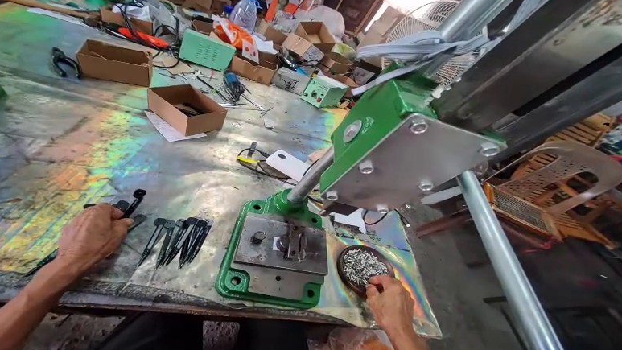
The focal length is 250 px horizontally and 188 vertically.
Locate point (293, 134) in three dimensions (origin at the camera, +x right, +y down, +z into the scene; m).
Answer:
(-0.056, -0.161, 0.763)

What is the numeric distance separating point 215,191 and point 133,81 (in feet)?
1.60

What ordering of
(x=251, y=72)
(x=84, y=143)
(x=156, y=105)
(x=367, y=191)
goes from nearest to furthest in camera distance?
1. (x=367, y=191)
2. (x=84, y=143)
3. (x=156, y=105)
4. (x=251, y=72)

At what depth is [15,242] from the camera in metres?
0.29

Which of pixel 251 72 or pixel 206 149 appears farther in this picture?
pixel 251 72

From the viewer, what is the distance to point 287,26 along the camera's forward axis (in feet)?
3.86

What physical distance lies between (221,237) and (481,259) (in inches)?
68.77

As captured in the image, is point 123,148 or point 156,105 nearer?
point 123,148

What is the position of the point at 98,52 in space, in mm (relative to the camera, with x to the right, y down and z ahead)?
(-531, -410, 588)

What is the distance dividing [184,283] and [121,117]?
1.580ft

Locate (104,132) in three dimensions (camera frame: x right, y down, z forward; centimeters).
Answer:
(-42.2, -11.5, 47.5)

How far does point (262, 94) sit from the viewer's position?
86.3 cm

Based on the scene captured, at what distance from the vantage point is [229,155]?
57.6 cm

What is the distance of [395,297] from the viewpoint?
15.31 inches

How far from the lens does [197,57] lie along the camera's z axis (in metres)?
0.81

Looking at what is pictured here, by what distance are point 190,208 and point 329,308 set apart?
0.33 meters

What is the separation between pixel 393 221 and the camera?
655mm

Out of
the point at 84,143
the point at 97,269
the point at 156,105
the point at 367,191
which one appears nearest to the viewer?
the point at 367,191

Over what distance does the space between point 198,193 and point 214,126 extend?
25.4 cm

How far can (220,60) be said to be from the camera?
835mm

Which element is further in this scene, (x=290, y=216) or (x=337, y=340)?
(x=337, y=340)

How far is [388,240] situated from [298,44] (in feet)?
3.69

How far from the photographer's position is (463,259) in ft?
5.41
